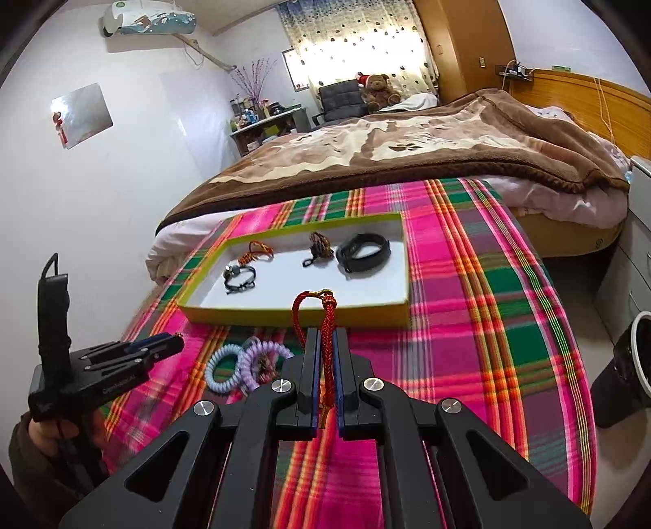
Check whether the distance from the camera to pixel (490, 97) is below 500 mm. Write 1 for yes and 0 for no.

0

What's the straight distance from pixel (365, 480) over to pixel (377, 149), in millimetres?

1013 mm

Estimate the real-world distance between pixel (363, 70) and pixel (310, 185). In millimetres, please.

2306 mm

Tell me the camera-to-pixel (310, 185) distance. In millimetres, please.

607 mm

